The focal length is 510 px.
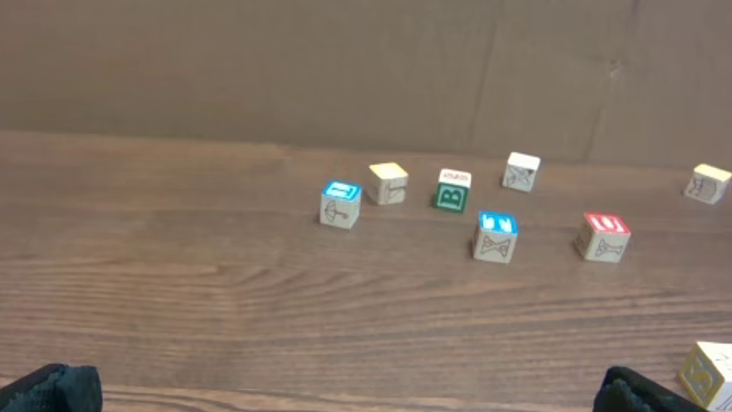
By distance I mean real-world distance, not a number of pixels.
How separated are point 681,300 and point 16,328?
48.4 centimetres

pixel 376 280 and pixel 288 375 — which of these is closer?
pixel 288 375

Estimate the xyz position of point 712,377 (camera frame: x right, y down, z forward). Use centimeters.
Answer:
(20.2, 10.0, 30.8)

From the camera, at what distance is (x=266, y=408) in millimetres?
280

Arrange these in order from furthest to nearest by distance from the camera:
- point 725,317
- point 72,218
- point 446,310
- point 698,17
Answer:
point 698,17 → point 72,218 → point 725,317 → point 446,310

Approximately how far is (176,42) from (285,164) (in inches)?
7.53

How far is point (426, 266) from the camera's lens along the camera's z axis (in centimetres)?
41.8

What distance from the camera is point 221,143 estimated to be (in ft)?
1.971

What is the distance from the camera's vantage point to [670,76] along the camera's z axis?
0.599 m

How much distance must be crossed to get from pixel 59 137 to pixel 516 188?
529 millimetres

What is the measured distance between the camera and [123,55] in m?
0.578

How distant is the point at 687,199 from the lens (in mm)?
574

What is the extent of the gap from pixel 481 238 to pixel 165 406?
0.269 metres

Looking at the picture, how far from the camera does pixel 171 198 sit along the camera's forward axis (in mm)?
473

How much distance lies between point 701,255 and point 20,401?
53.3 centimetres

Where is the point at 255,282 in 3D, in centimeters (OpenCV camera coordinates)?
(-8.4, 5.8, 37.7)

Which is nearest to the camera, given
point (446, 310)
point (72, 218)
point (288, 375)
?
point (288, 375)

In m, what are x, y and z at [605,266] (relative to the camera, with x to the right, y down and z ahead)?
(0.201, 0.051, 0.441)

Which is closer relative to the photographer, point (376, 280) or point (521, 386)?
point (521, 386)

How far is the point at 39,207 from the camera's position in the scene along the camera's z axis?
1.433 ft

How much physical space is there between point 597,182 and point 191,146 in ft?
1.536

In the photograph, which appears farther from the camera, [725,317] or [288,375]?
[725,317]

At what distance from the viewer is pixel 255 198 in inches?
19.22
